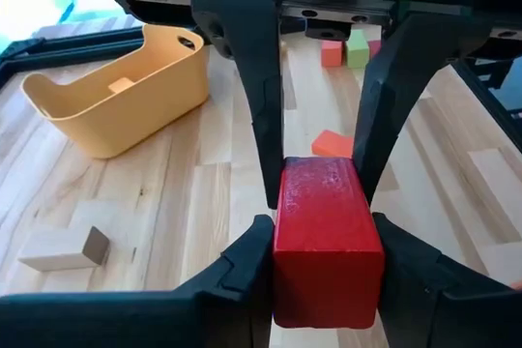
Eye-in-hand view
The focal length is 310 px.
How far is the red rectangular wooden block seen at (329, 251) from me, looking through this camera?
It's 0.078m away.
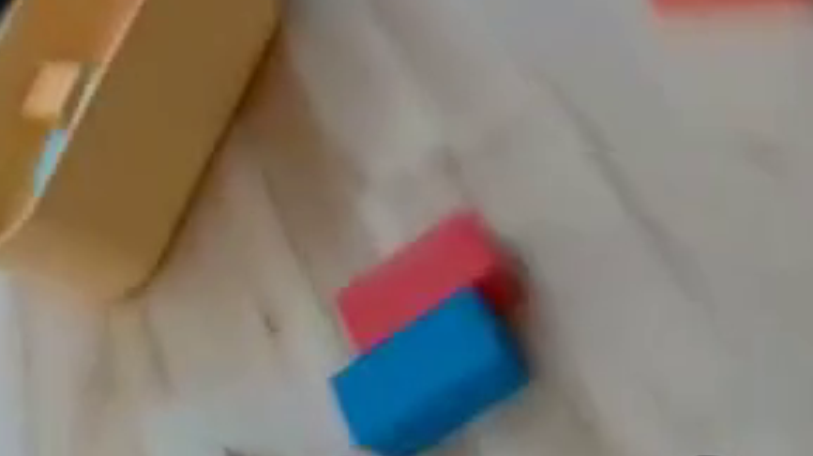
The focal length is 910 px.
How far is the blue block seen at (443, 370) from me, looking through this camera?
It's 0.303m away.
